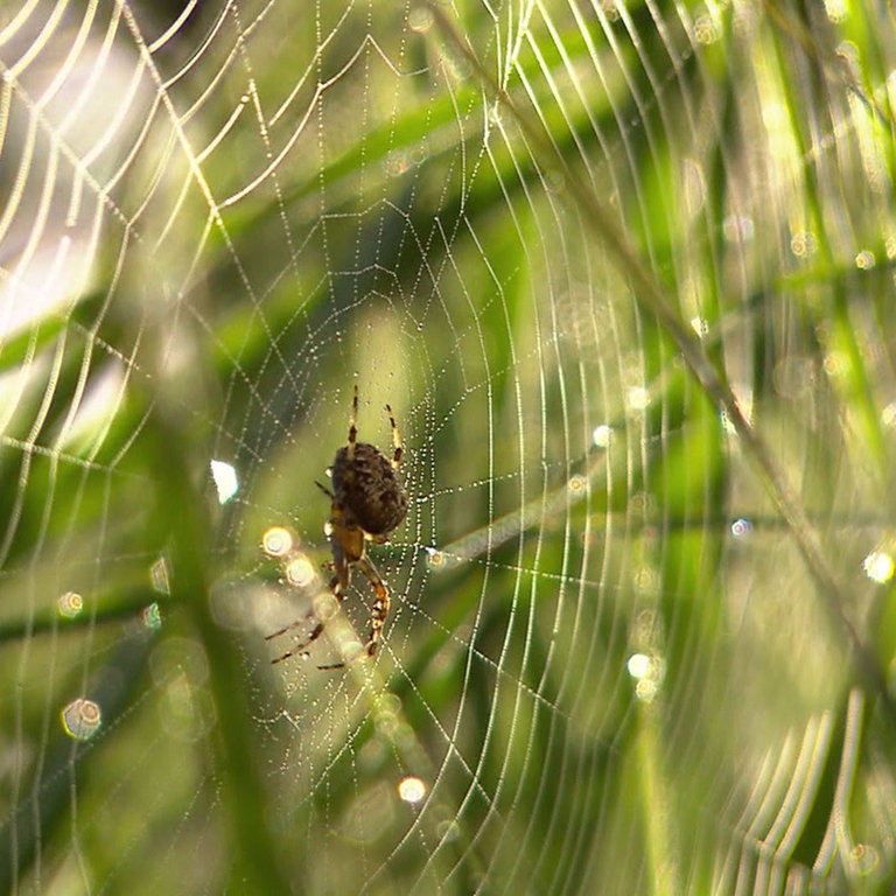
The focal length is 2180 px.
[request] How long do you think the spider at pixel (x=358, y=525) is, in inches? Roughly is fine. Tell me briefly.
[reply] 1 in, roughly.
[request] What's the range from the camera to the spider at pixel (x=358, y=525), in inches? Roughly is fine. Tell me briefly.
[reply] 8 in from the camera.
